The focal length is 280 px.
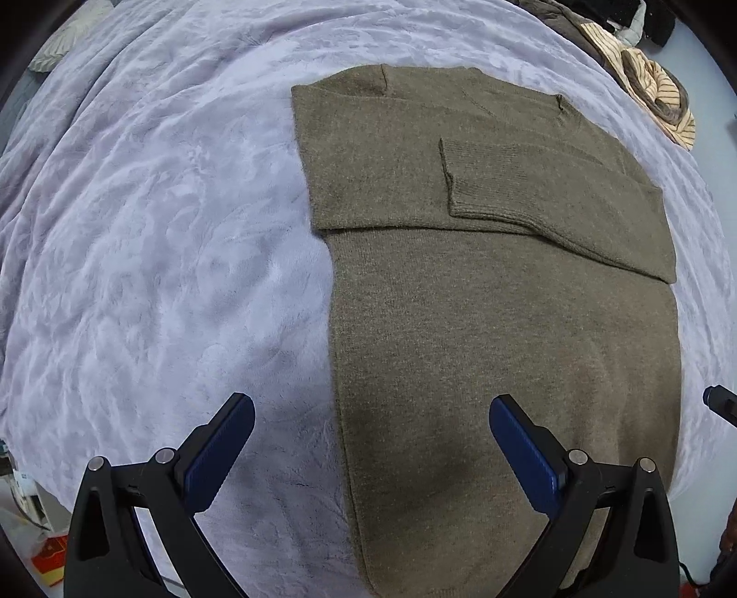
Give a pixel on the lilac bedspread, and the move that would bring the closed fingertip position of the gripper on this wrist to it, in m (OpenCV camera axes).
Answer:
(152,238), offset (-0.184, -0.097, 0.052)

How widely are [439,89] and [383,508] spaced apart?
357 millimetres

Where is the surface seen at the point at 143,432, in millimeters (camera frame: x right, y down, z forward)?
(-175, 93, 152)

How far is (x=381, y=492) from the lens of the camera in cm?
15.3

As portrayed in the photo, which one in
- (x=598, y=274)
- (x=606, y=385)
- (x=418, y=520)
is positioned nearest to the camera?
(x=418, y=520)

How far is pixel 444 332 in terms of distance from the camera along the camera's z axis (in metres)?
0.17

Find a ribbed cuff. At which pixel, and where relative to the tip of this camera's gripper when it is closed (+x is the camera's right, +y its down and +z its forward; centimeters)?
(465, 179), offset (7.4, -13.9, 6.6)

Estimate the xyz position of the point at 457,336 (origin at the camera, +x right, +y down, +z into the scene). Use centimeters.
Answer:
(5.5, 1.5, 17.5)

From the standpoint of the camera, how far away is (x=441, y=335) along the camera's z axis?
0.17 meters

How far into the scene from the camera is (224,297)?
179 mm

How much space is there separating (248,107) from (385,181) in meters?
0.16

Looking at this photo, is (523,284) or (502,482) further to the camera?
(523,284)

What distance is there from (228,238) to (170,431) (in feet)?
0.49

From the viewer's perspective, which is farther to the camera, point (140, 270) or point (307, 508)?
point (140, 270)

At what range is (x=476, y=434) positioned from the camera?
162 millimetres

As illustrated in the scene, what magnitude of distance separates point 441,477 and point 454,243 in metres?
0.16

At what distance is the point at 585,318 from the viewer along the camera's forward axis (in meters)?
0.18

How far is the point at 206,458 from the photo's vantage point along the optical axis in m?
0.07

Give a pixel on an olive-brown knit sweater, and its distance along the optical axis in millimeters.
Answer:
(497, 323), 178 millimeters

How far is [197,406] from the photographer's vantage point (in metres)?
0.16
